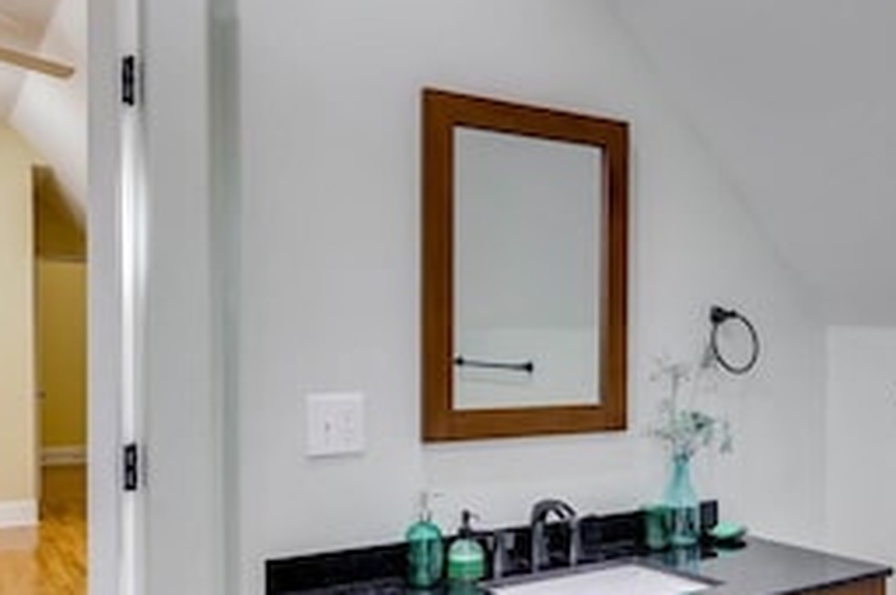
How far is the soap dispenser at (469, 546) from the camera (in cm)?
193.2
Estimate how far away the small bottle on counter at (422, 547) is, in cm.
191.6
